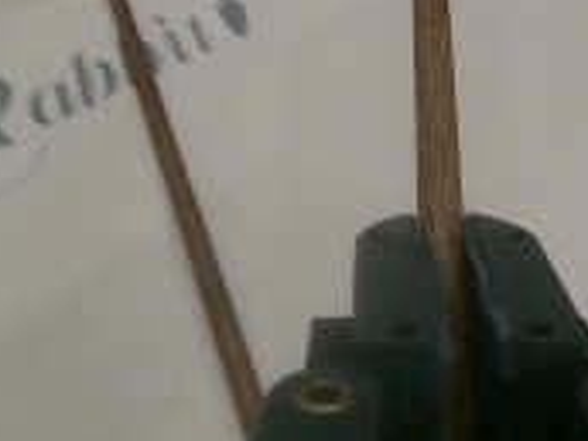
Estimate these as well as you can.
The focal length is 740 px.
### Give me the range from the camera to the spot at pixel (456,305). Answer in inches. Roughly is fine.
Maybe 4 in.

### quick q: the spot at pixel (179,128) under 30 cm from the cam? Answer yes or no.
yes

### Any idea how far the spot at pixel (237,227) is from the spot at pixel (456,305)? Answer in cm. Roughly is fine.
Just about 10 cm.

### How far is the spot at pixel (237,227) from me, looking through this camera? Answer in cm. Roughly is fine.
I'd estimate 18 cm.

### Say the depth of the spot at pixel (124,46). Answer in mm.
206 mm from the camera.

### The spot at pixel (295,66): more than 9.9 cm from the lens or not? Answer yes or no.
yes

